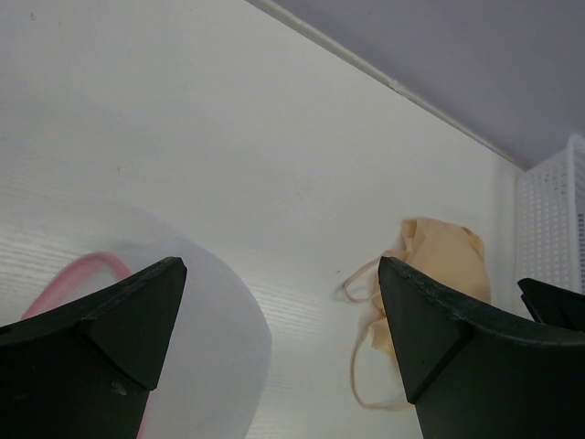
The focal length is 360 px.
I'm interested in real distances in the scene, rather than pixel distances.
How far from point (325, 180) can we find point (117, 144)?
22.2 cm

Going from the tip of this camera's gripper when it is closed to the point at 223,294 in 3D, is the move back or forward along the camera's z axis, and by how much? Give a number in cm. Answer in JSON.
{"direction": "forward", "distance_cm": 18.9}

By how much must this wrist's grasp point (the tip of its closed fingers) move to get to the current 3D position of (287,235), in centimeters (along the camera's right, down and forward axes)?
(-0.2, -0.5, 23.4)

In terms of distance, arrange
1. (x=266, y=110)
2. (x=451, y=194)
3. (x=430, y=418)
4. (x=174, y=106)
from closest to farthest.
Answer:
(x=430, y=418) → (x=174, y=106) → (x=266, y=110) → (x=451, y=194)

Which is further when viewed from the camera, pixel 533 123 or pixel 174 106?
pixel 533 123

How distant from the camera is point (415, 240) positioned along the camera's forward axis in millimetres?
473

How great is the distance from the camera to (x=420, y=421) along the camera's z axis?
4.14 inches

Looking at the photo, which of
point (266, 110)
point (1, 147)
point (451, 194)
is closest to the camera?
point (1, 147)

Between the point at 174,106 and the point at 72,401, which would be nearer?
the point at 72,401

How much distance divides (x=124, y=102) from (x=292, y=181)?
0.592 feet

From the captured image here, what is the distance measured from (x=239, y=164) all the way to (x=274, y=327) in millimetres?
170

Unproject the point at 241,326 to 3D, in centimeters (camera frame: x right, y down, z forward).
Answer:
(-5.1, 9.8, 34.2)

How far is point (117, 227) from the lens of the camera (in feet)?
0.990

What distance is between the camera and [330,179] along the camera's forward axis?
0.426 meters

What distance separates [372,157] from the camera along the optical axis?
466mm

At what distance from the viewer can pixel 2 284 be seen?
257 millimetres

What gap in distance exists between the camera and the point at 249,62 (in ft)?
1.296

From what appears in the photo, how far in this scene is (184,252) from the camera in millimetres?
326

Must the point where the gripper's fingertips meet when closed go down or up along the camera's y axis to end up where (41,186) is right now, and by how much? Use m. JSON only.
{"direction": "up", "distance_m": 0.047}

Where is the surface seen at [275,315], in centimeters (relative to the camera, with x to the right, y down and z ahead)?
(-2.0, 9.1, 36.2)

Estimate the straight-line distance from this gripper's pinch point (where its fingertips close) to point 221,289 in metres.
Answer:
0.204

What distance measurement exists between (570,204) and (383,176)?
0.303m

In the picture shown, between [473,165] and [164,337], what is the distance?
0.583m

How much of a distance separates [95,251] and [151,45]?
204mm

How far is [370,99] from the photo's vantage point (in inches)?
19.02

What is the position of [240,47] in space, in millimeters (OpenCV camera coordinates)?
(-60, -196, 393)

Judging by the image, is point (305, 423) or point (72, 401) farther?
point (305, 423)
